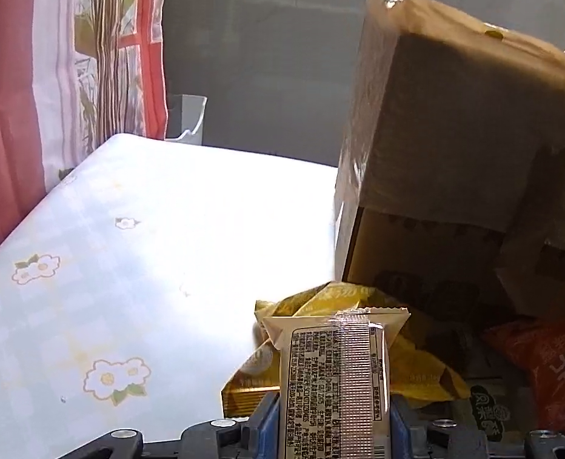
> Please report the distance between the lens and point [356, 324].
Somewhere near 137 mm.
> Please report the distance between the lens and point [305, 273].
Somewhere near 378 mm.
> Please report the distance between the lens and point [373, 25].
Somewhere near 286 mm.
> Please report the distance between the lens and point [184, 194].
Somewhere near 467 mm.
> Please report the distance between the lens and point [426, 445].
Somewhere near 94 mm.
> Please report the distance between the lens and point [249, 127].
Somewhere near 1576 mm.
